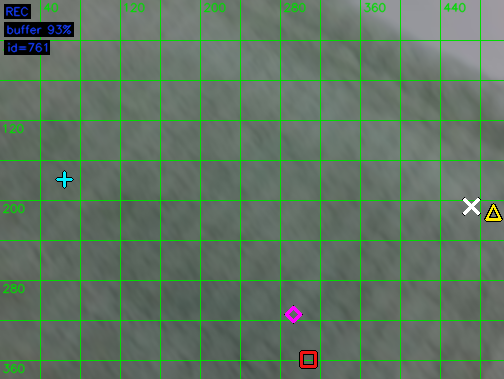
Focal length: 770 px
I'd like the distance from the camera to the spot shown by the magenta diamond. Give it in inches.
8.0

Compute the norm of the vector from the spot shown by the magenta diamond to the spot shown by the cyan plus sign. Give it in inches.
3.1

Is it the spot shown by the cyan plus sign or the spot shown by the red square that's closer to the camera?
spot shown by the red square

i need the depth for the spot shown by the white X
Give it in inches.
8.5

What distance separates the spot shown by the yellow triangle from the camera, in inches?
8.4

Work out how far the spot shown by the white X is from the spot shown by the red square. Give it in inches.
2.5

